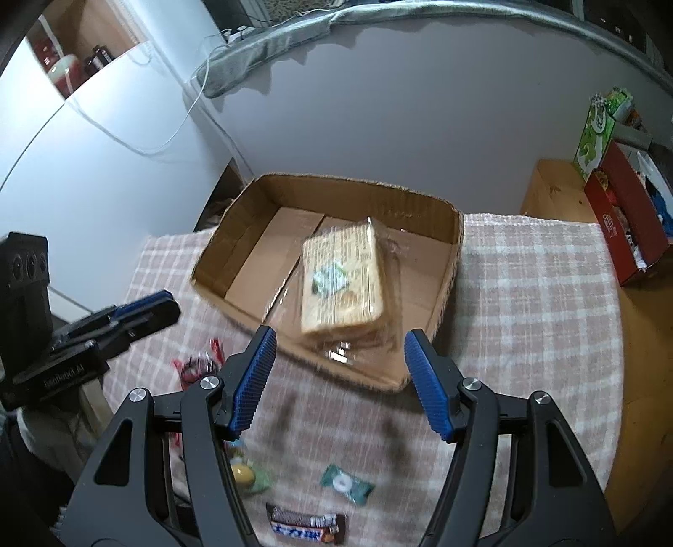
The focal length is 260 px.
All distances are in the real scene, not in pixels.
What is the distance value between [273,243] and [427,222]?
18.9 cm

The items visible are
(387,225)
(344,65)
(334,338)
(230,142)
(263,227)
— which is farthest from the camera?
(230,142)

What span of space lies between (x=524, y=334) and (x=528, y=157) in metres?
0.640

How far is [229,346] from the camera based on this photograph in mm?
279

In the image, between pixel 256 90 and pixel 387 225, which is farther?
pixel 256 90

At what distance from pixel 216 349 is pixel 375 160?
2.118 ft

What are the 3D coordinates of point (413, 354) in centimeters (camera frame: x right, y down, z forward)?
(3.3, 3.8, 10.4)

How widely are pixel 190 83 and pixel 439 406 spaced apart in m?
0.817

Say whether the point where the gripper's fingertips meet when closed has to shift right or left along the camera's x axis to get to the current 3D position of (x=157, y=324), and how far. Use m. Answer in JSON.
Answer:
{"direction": "left", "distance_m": 0.117}

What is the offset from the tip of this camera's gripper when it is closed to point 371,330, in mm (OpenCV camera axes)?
(27, 17, 81)

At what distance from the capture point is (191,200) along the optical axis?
61.8 centimetres

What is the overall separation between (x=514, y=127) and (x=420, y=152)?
281 mm

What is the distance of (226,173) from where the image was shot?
78.9 centimetres

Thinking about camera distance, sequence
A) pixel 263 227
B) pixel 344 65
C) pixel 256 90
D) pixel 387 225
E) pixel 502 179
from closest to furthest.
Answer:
1. pixel 387 225
2. pixel 263 227
3. pixel 344 65
4. pixel 256 90
5. pixel 502 179

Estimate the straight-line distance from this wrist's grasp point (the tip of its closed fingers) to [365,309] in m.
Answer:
0.085

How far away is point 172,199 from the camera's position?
552 mm

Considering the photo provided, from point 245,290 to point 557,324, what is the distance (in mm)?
348

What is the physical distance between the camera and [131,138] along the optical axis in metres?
0.402

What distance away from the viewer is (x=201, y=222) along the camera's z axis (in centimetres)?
80.5

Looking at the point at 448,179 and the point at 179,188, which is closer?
the point at 179,188

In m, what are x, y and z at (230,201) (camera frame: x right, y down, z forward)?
(-0.369, -0.221, 0.820)

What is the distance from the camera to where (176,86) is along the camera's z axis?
48.1 cm

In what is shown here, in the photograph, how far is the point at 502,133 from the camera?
1.684 feet

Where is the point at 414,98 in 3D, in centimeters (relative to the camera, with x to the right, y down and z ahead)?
(18.3, -39.8, 50.3)

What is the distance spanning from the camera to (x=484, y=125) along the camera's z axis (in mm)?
512

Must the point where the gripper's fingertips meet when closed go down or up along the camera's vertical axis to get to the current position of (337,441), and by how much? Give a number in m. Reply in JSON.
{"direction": "down", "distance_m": 0.123}

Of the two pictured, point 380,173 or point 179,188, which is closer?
point 179,188
